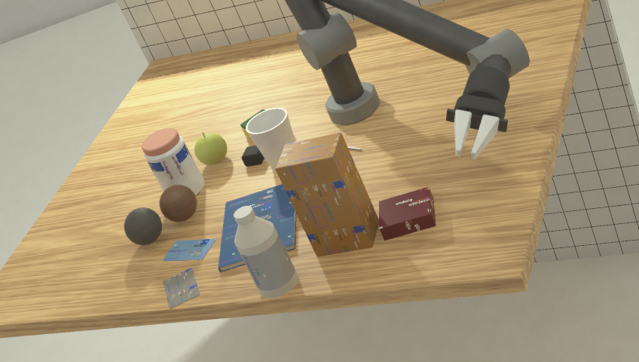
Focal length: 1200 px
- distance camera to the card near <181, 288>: 1.97 m
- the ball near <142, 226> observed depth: 2.09 m
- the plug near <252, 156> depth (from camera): 2.21 m
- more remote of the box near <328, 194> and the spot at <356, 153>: the spot at <356, 153>
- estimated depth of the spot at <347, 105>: 2.20 m
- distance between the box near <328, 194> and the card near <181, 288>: 0.32 m
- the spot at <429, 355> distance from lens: 2.72 m
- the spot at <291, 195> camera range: 1.84 m
